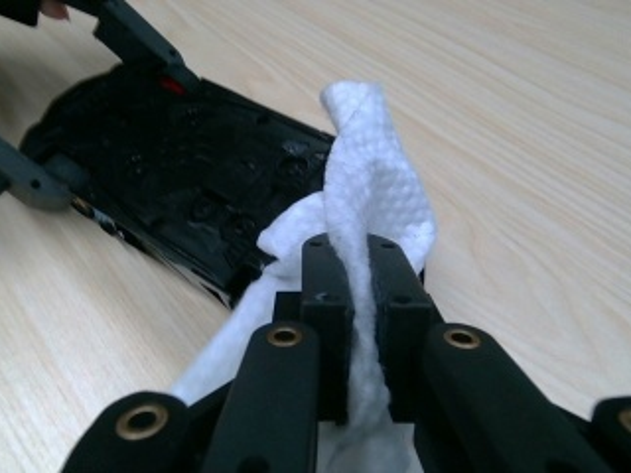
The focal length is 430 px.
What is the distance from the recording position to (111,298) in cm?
14.7

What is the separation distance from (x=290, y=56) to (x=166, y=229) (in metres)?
0.154

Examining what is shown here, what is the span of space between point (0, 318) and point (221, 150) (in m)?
0.093

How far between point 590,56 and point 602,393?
0.707ft

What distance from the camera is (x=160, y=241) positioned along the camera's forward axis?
13.2cm

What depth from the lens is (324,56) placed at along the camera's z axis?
0.247 metres

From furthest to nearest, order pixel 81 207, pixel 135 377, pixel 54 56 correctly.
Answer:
pixel 54 56 → pixel 81 207 → pixel 135 377

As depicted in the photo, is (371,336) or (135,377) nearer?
(371,336)

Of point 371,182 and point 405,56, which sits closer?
point 371,182

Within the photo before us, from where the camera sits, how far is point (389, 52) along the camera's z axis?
0.253m

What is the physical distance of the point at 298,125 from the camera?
15.2 centimetres

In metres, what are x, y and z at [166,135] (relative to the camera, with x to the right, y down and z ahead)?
(-0.053, -0.036, 0.152)

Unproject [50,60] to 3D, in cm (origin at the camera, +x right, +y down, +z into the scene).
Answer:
(-14.7, -9.8, 23.2)

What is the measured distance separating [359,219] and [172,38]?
21.3 centimetres

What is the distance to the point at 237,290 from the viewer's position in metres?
0.116

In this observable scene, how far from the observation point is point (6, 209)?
0.550 feet

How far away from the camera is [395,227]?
0.402 feet

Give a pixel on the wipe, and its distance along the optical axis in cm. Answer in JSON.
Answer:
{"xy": [371, 207], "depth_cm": 11.3}
